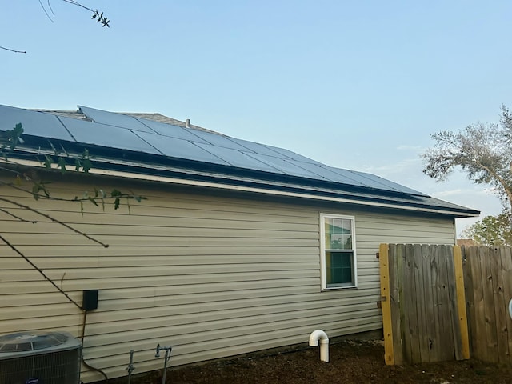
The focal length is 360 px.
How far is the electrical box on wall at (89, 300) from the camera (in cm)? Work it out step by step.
Endpoints: (90, 289), (90, 311)
True size: about 24.6 cm
Size in pixels = 311 - 289 = 22 px
Depth = focal length * true size / size in pixels = 360 * 24.6 / 22 = 402.5 cm
